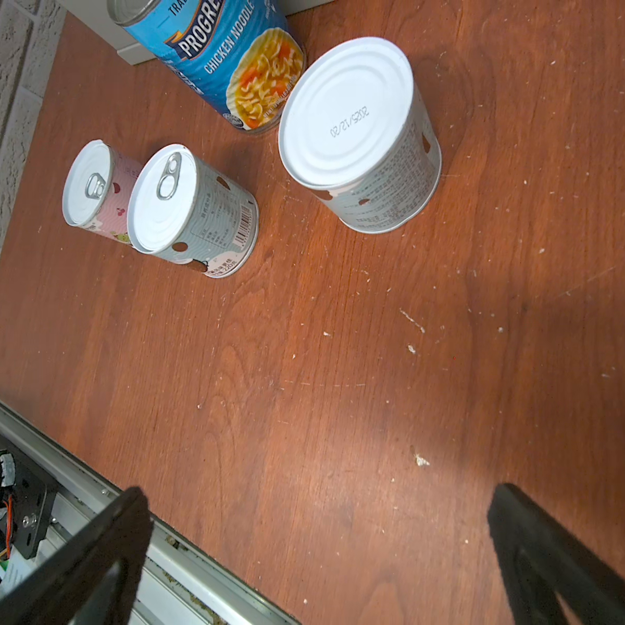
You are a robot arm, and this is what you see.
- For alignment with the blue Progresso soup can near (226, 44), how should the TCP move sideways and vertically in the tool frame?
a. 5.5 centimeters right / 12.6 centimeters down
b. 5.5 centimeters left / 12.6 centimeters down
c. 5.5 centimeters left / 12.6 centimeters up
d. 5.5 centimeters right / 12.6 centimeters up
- c. 5.5 centimeters left / 12.6 centimeters up
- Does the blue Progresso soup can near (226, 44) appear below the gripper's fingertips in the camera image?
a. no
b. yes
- a. no
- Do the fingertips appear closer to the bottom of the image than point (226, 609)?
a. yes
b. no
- b. no
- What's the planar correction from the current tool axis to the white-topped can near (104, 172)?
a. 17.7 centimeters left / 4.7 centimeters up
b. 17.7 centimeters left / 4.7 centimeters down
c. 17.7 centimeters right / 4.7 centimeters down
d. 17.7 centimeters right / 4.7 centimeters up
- a. 17.7 centimeters left / 4.7 centimeters up
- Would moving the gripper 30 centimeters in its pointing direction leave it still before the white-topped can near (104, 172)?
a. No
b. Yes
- a. No
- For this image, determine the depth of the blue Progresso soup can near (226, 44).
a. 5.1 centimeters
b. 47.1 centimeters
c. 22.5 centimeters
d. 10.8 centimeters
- c. 22.5 centimeters
